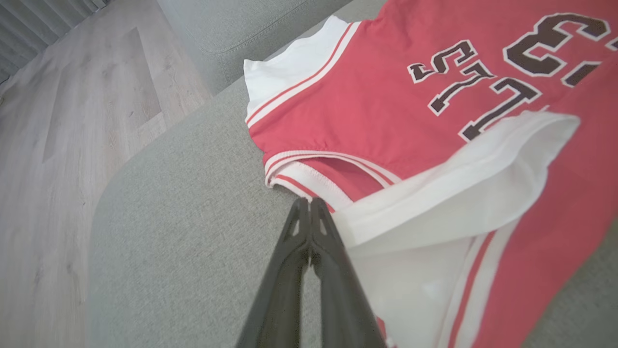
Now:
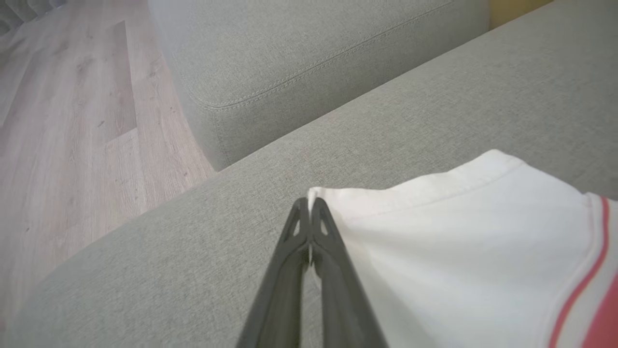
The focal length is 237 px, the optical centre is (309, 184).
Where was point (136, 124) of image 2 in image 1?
[160, 109]
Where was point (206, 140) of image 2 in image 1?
[217, 84]
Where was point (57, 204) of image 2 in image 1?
[105, 180]
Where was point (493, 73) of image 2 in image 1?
out of view
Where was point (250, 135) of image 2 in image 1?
hidden
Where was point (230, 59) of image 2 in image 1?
[227, 16]
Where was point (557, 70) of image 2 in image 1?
out of view
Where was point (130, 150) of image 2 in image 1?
[158, 129]
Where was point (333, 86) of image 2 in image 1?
[308, 25]
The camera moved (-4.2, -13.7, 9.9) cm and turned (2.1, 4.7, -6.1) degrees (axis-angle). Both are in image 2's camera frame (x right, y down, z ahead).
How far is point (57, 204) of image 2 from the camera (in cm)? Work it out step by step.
Same point in image 1: (105, 180)
Lens distortion: too large to triangulate
Depth ≈ 73.5 cm
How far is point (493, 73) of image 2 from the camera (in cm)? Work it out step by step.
Same point in image 1: out of view, so can't triangulate
Depth ≈ 20.7 cm
